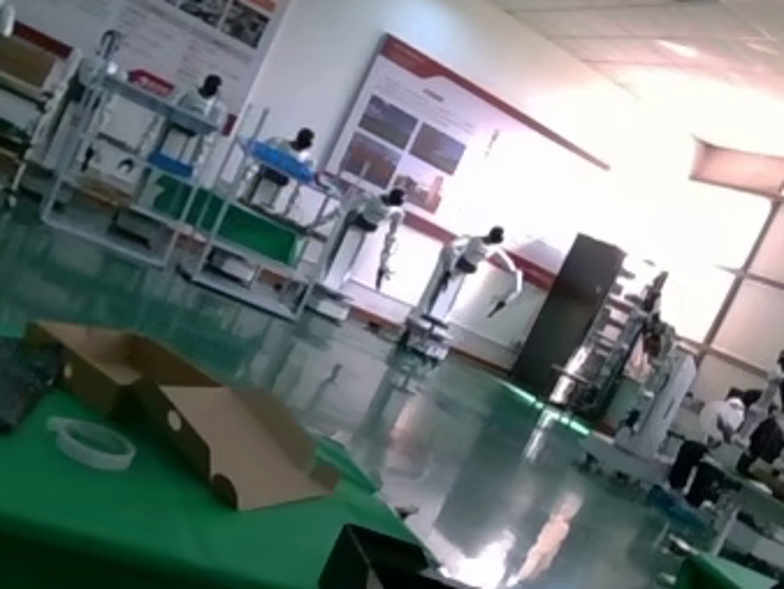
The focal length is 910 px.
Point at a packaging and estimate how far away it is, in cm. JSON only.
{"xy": [237, 434], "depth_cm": 119.5}
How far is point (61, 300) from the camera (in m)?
4.762
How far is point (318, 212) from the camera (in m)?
7.353
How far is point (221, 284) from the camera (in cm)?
682.1
